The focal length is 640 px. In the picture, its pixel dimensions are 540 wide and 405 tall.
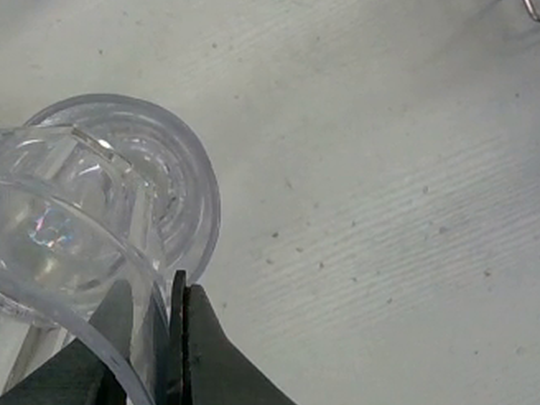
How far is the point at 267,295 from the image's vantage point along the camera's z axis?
1.223 ft

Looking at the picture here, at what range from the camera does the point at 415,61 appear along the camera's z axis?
369 millimetres

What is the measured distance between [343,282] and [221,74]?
137 mm

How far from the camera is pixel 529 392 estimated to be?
0.39m

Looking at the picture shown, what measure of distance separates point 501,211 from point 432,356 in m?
0.09

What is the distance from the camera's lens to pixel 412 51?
36.8 cm

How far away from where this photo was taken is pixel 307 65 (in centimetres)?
36.3

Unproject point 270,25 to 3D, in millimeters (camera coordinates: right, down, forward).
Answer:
(0, -98, 360)

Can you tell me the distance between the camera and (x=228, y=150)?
1.192 ft

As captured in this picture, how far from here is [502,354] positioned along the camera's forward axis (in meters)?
0.39

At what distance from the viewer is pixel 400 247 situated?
1.238 feet

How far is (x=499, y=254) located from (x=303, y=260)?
4.39 inches

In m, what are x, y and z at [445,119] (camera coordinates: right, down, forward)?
(0.097, -0.046, 0.373)

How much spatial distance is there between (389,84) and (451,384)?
0.18m

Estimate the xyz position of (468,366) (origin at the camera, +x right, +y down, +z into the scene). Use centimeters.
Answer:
(11.4, 9.5, 38.7)

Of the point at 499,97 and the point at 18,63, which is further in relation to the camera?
the point at 499,97

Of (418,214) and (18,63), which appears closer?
(18,63)

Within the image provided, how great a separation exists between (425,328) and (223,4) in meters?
0.22

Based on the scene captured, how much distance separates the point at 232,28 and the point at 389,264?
0.16 meters

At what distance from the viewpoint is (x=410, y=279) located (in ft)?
1.24
